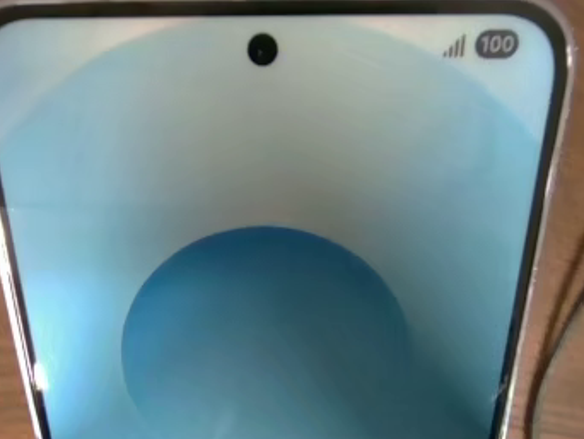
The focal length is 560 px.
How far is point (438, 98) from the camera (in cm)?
6.7
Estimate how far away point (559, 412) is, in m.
0.272
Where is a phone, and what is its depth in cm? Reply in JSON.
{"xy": [267, 159], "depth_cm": 7.1}
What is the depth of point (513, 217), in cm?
7.2
